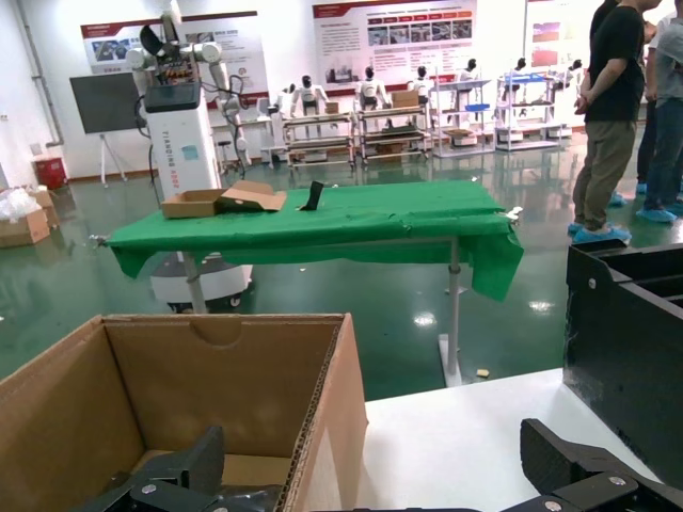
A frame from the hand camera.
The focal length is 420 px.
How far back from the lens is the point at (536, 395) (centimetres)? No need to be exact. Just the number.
47
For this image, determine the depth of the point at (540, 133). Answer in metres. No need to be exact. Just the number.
6.07
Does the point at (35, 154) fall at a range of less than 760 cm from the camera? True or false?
True.
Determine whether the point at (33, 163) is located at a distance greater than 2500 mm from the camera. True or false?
True.
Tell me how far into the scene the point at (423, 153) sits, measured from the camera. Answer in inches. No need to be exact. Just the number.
240
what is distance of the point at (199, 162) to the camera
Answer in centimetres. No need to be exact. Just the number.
216
